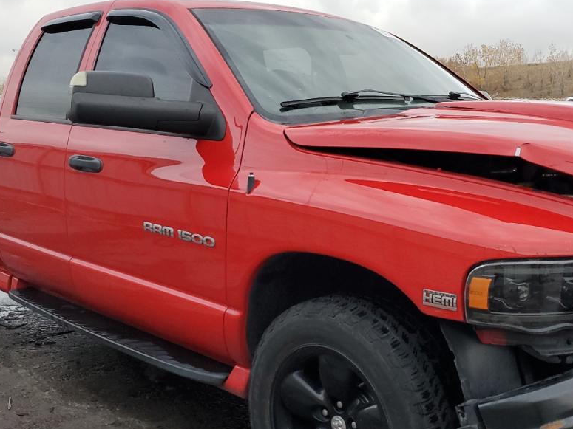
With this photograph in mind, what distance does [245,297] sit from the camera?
2739mm

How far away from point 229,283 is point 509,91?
7352 centimetres

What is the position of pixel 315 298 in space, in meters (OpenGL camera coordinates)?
(0.10, -0.28, -2.54)

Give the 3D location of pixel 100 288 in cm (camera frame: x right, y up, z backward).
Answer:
(-83, -33, -345)

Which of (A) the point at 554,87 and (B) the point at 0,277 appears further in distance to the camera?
(A) the point at 554,87

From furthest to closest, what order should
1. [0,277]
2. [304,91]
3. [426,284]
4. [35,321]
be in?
[35,321] > [0,277] > [304,91] > [426,284]

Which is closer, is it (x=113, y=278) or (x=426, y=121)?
(x=426, y=121)

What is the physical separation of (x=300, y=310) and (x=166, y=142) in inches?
38.0

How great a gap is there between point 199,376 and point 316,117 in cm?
109

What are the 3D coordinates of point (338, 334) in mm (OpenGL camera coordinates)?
(158, -368, -2308)

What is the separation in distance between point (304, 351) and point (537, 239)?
865mm

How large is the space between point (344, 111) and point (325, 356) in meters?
1.01

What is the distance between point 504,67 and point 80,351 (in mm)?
74877

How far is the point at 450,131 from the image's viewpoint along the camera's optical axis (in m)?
2.26

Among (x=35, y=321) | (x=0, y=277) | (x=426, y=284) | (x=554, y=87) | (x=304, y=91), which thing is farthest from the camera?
(x=554, y=87)

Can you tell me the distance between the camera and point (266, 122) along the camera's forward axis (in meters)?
2.73

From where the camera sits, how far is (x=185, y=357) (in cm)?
315

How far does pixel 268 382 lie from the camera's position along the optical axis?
2583 millimetres

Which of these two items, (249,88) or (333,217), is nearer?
(333,217)

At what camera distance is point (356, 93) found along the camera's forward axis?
10.1 feet

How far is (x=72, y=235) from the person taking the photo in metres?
3.57

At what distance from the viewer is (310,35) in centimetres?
337

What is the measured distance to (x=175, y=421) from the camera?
3.58 m
